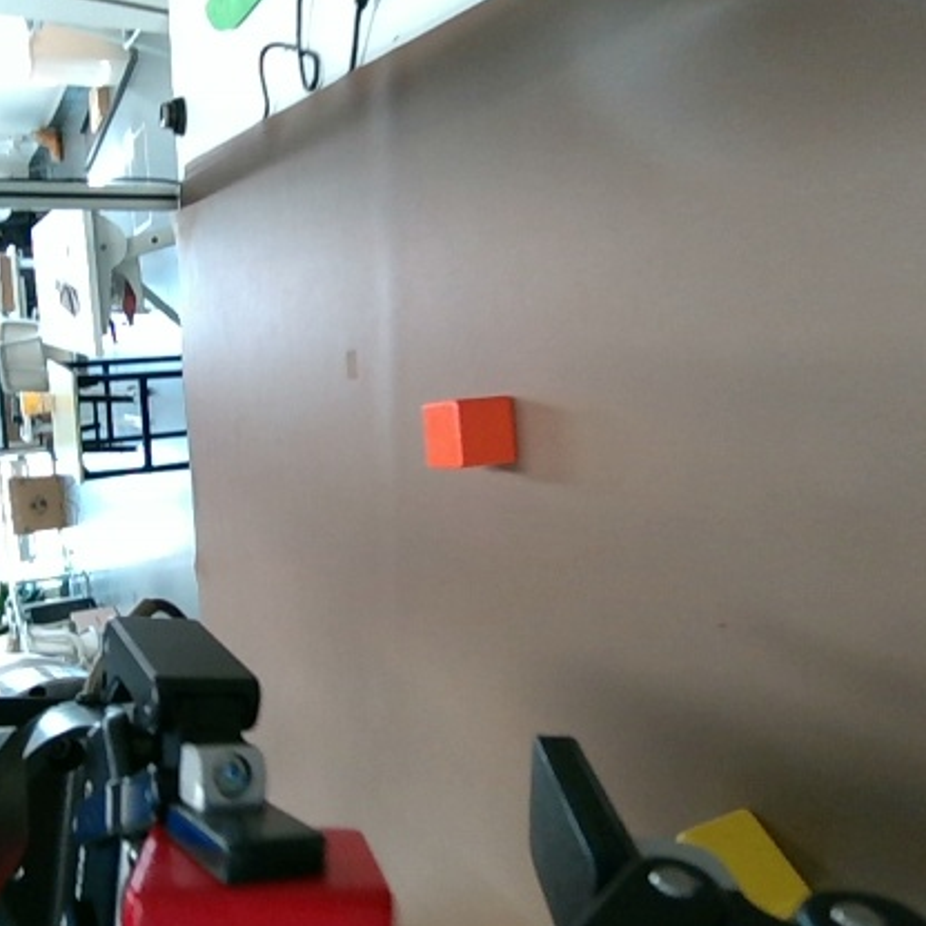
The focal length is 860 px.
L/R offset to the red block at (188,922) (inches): 1 left
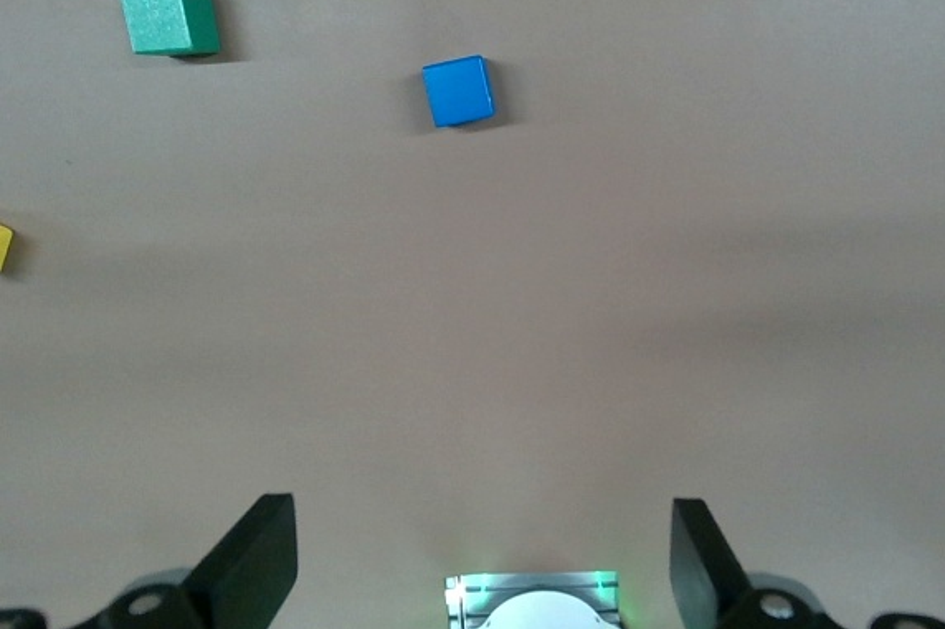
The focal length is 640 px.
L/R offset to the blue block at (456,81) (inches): 2 left
